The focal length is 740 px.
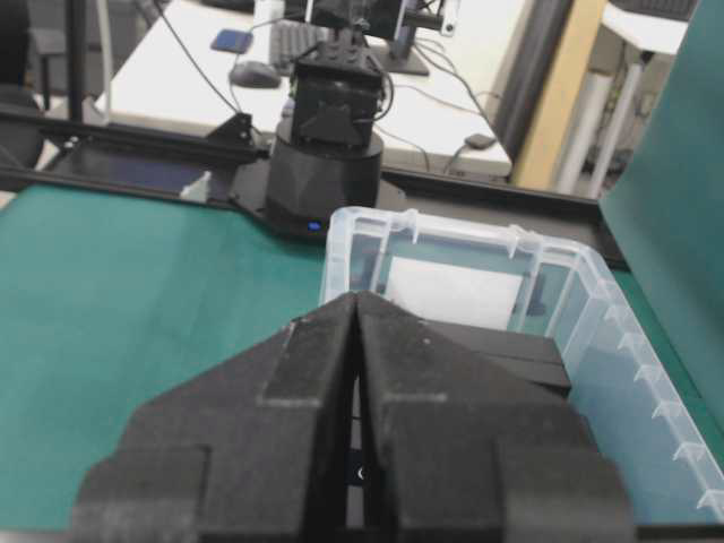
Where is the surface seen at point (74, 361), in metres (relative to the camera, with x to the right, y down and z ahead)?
(-0.218, 0.060, 0.565)

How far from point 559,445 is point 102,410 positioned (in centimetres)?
49.9

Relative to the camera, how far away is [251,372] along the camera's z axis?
0.347ft

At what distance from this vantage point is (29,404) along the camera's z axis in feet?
1.721

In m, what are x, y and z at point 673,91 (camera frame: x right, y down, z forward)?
(0.329, -0.200, 0.762)

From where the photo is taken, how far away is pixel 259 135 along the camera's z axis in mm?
943

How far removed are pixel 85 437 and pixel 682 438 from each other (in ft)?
1.240

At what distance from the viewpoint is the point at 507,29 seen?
79.37 inches

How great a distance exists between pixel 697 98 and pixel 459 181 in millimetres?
296

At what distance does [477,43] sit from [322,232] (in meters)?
1.477

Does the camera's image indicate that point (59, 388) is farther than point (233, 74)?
No

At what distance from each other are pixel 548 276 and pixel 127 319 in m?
0.344

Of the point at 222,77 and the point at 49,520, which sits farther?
the point at 222,77

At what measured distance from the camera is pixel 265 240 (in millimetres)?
775

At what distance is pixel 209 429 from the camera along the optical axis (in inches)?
3.42

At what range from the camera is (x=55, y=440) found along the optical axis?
1.636 feet

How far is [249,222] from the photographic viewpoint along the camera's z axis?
802 mm

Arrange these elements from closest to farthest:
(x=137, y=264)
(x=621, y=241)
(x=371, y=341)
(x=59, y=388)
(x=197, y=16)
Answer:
(x=371, y=341)
(x=59, y=388)
(x=137, y=264)
(x=621, y=241)
(x=197, y=16)

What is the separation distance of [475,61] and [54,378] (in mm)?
1745

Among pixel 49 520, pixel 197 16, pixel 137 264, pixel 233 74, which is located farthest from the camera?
pixel 197 16

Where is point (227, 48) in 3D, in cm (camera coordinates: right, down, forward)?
(-25.5, -46.4, 144.5)

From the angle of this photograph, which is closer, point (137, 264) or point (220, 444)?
point (220, 444)

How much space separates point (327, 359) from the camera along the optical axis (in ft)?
0.358
